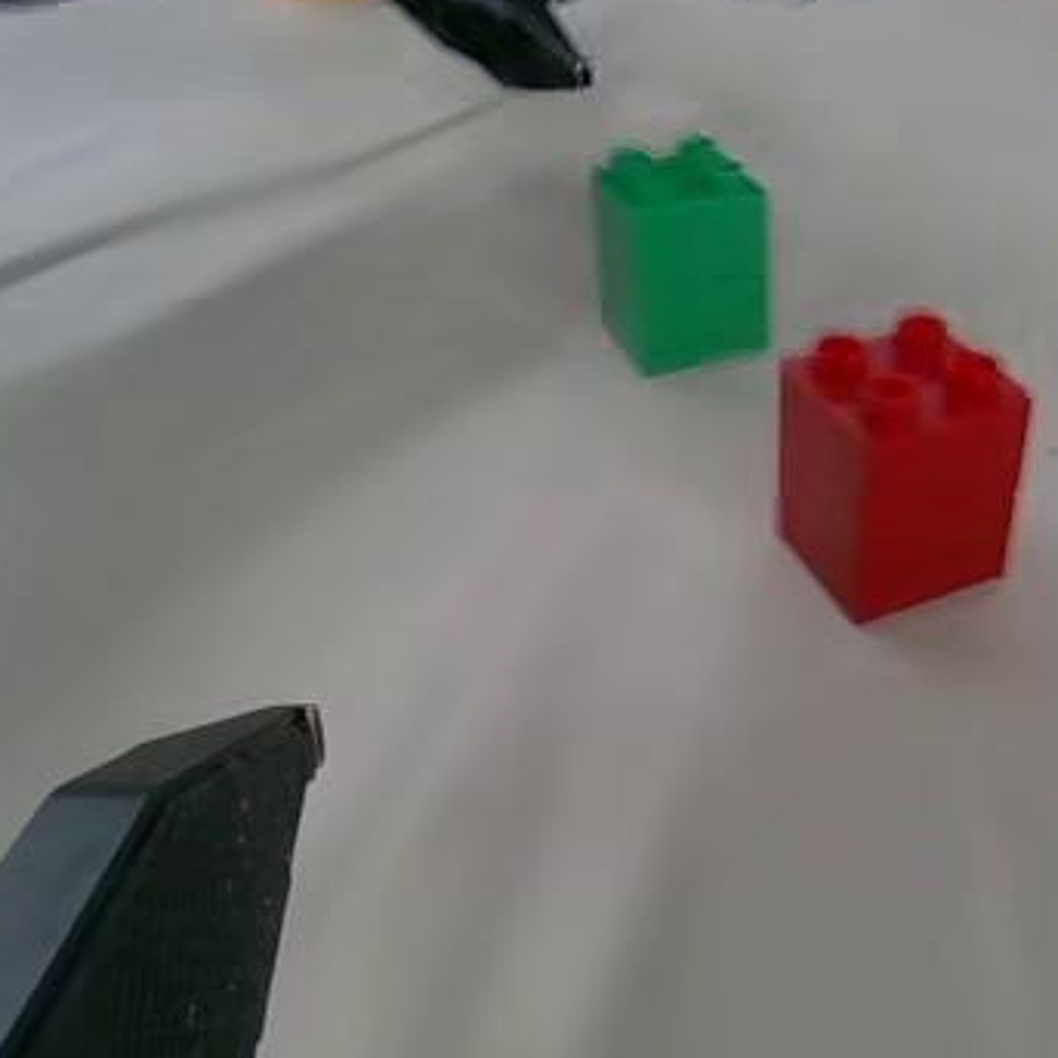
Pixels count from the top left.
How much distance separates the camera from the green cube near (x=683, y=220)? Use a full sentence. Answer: The distance between the lens and the green cube near (x=683, y=220) is 25.3 cm.
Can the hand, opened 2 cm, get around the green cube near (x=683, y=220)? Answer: no
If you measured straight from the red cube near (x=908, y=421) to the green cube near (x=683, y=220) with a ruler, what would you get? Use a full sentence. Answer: A string stretched from the red cube near (x=908, y=421) to the green cube near (x=683, y=220) would measure 9.2 cm.
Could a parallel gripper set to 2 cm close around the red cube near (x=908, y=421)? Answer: no
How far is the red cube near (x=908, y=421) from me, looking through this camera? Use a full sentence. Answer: Relative to the camera, the red cube near (x=908, y=421) sits at a depth of 18.7 cm.
